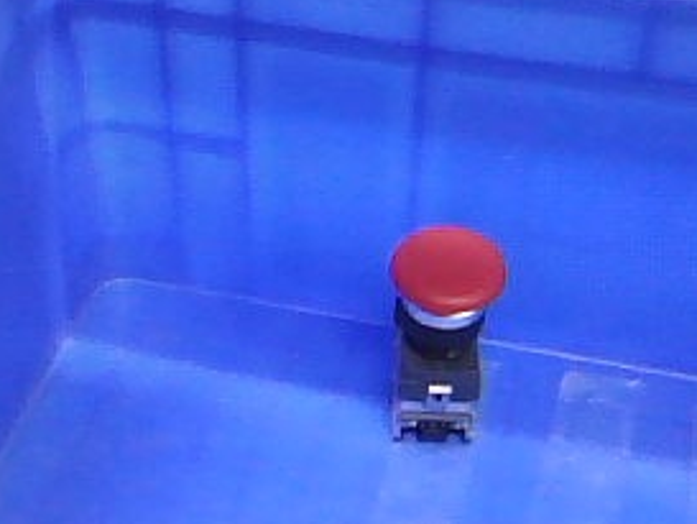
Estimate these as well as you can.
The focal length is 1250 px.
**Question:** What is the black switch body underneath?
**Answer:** The black switch body is under the red mushroom-shaped cap.

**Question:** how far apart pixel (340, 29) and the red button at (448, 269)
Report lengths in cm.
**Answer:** Somewhere around 8.8 cm.

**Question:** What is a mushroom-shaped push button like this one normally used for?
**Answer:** Stopping a machine in an emergency

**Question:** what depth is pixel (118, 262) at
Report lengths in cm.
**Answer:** Approximately 51.7 cm.

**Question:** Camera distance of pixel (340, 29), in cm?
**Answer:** I'd say 42.6 cm.

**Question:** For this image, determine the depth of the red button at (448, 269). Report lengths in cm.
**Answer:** Roughly 42.2 cm.

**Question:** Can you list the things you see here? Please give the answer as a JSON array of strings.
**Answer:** ["red mushroom-head push button", "blue plastic bin"]

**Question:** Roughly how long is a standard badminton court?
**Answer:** About 13.4 metres

